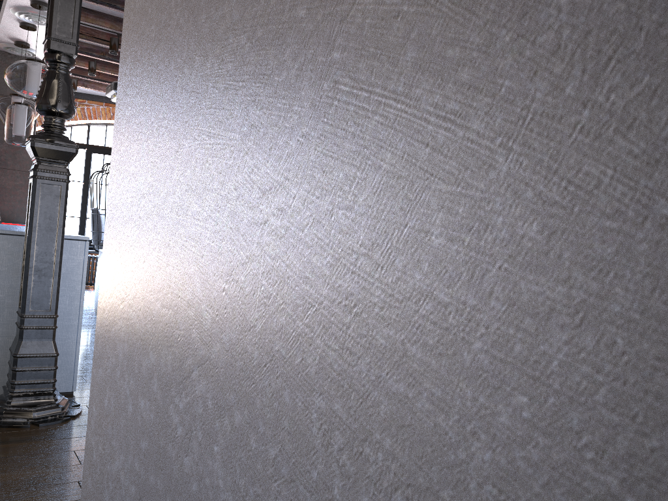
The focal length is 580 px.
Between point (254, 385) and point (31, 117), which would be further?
point (31, 117)

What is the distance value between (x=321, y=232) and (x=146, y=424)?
0.49m

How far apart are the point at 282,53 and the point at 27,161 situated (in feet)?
18.9

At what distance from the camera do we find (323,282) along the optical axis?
452 mm

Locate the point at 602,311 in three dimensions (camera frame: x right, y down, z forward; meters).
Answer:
(0.12, 0.03, 0.26)

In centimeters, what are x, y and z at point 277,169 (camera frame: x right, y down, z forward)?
(-5, -8, 53)

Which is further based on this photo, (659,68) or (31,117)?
(31,117)

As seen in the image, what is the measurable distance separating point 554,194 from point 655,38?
79 millimetres

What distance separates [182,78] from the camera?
77 cm

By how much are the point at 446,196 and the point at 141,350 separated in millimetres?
625

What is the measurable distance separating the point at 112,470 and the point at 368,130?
0.77 m

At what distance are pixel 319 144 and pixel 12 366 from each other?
2661 millimetres

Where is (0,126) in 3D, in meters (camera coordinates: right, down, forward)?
(-3.08, -1.18, 5.35)

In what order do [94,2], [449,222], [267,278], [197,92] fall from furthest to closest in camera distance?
[94,2]
[197,92]
[267,278]
[449,222]

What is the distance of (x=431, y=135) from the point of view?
0.36 meters

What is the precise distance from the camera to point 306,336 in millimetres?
468

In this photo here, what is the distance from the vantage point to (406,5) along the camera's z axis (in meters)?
0.39

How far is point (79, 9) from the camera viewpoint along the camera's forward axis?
2.68m

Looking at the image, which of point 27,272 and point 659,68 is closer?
point 659,68

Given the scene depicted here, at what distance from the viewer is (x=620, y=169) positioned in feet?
0.85

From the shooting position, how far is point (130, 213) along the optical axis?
0.95 m

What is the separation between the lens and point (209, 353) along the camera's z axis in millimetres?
631

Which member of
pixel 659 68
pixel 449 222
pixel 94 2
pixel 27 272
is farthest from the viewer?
pixel 94 2
